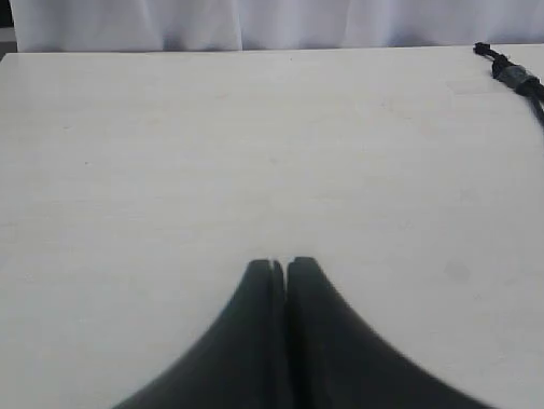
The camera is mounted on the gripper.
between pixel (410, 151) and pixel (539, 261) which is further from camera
pixel (410, 151)

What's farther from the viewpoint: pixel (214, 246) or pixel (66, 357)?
pixel (214, 246)

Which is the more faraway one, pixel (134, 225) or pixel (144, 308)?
pixel (134, 225)

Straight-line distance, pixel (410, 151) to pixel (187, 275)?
about 242 millimetres

